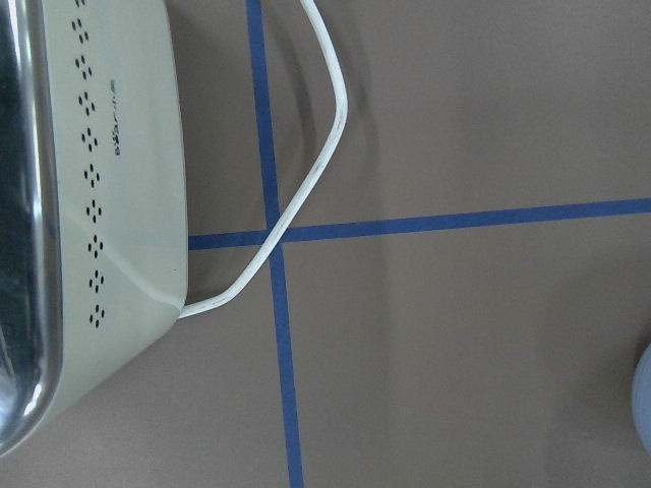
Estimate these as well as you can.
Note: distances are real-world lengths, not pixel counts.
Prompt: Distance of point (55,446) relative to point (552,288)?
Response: 37.1cm

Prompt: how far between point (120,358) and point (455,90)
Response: 26.4cm

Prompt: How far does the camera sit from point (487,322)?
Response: 33.2cm

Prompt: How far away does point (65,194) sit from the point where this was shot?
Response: 15.7cm

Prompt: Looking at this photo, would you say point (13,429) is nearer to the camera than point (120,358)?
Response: Yes

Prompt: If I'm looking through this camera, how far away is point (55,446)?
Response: 33.6cm

